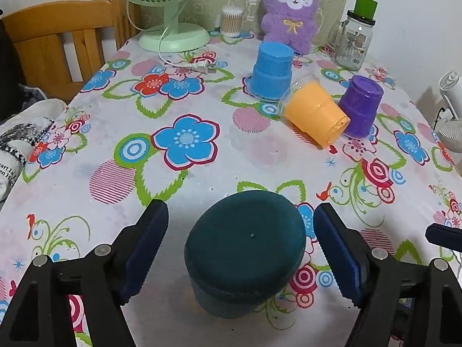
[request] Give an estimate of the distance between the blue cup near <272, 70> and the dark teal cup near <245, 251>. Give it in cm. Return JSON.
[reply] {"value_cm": 28.5}
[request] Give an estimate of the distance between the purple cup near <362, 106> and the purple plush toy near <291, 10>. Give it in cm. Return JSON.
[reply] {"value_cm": 31.2}
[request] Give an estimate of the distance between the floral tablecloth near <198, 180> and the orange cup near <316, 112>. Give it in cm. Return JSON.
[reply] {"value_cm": 16.2}
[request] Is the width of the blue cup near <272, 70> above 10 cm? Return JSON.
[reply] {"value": false}
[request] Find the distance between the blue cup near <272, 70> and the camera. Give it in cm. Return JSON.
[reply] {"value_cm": 33.3}
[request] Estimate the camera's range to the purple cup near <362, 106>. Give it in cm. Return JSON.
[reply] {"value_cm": 29.6}
